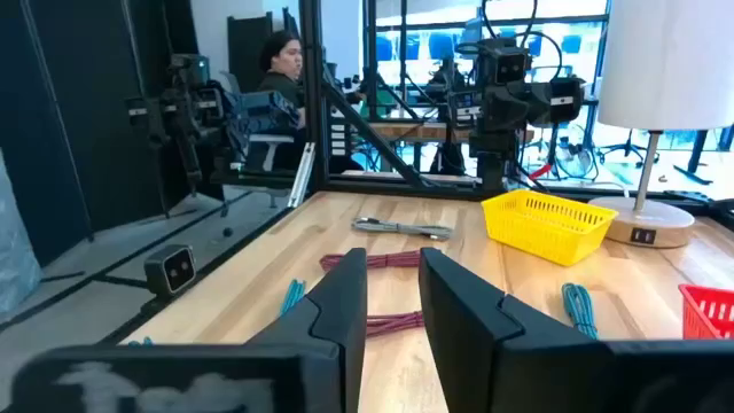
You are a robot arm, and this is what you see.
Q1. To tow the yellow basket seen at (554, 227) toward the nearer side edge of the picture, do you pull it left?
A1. no

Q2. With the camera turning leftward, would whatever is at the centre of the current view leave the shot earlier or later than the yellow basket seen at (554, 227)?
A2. later

